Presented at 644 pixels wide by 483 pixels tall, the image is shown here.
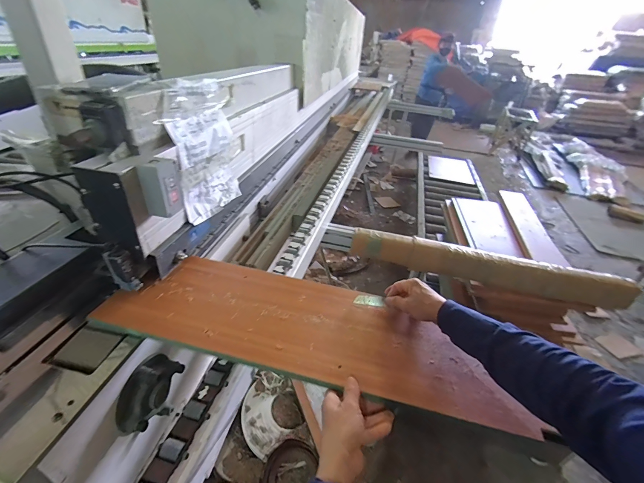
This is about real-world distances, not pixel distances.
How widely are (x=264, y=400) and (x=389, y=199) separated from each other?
2089mm

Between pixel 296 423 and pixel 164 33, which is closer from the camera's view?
pixel 296 423

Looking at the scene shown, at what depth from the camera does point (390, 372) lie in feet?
1.52

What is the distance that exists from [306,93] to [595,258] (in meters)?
2.36

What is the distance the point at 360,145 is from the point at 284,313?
1166 mm

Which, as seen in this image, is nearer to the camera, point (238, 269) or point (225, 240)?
point (238, 269)

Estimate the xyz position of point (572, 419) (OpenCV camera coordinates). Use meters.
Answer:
(0.278, 0.197, 0.335)

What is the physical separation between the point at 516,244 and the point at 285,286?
106.2 centimetres

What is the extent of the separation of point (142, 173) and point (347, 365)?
44.0 cm

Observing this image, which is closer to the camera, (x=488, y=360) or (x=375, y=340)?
(x=488, y=360)

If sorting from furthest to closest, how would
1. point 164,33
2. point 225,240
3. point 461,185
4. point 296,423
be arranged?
point 461,185
point 164,33
point 296,423
point 225,240

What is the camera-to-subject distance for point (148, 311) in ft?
1.72

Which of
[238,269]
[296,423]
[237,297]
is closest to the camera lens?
[237,297]

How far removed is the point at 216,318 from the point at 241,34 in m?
1.17

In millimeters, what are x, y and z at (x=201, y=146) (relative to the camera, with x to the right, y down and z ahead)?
(-252, -198, 631)

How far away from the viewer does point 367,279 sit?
1.90m

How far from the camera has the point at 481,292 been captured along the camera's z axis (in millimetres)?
1047

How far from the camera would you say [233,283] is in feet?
1.96

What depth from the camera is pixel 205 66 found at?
4.216 ft

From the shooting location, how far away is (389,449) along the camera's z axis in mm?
1135

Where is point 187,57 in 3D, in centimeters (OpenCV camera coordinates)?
(-57.0, -77.9, 127.9)

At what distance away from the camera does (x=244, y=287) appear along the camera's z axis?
591mm

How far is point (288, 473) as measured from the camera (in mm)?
1011
